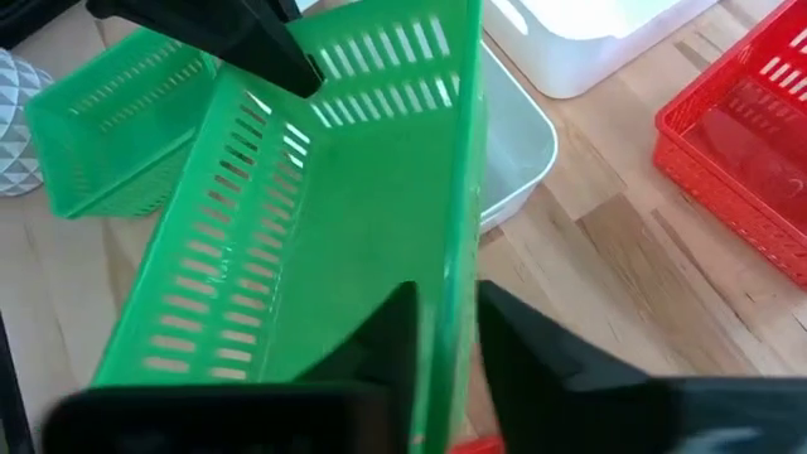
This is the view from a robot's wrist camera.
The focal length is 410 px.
Which of the two, the green basket @ (116, 117) or the red basket @ (733, 124), is closer to the fingers of the gripper?
a) the red basket
b) the green basket
Answer:
a
From the camera, how far is the white basket @ (570, 39)?
a) 11 cm
b) 23 cm
Answer:
b
How much lateral travel brings the tool tip in line with the white basket @ (570, 39)?
a) 8 cm to the right
b) 8 cm to the left
Answer:
a
